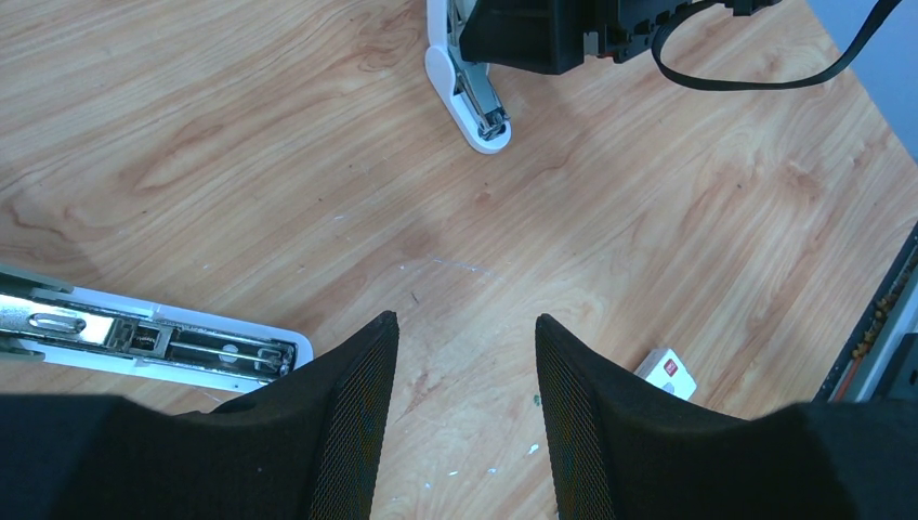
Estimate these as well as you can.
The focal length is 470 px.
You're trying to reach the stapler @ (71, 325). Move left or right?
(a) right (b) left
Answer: b
